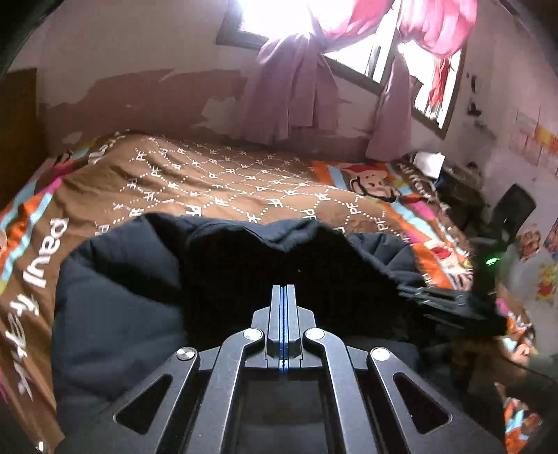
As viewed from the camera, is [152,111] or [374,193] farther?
[374,193]

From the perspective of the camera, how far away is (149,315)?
5.93 inches

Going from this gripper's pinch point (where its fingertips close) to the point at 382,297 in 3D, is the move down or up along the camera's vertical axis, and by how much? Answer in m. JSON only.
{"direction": "down", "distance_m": 0.035}

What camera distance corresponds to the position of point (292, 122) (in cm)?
79.5

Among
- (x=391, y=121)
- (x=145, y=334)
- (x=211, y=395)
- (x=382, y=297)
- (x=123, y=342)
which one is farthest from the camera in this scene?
(x=391, y=121)

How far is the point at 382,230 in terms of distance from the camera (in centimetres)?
41.3

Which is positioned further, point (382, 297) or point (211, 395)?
point (382, 297)

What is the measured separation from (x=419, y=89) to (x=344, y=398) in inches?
63.83

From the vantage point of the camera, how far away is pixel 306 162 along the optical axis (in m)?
0.81

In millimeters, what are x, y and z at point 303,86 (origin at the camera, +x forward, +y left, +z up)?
(721, -93, 612)

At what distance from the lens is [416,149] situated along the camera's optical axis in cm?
124.1

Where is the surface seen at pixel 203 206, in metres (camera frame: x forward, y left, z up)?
(0.353, 0.134, 0.049)

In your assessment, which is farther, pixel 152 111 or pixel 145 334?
pixel 152 111

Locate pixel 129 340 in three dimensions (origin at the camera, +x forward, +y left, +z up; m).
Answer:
(0.118, 0.115, -0.080)

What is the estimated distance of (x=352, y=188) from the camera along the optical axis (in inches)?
32.88

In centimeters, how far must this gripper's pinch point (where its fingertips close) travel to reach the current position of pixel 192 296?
10.7

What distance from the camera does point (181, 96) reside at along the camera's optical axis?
659 mm

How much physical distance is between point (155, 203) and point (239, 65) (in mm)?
697

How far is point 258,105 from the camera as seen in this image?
729 mm

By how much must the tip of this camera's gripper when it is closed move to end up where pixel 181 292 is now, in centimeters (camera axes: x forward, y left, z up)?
(5.5, 9.5, -2.1)

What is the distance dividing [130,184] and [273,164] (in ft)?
1.54

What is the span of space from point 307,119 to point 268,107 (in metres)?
0.19

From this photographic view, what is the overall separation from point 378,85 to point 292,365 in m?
1.32

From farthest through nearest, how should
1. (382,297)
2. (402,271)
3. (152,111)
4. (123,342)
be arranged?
(152,111), (402,271), (382,297), (123,342)

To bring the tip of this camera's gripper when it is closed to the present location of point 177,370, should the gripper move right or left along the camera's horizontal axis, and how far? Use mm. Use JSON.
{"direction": "left", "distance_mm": 34}

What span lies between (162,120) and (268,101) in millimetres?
441

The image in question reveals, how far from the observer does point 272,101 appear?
2.370ft
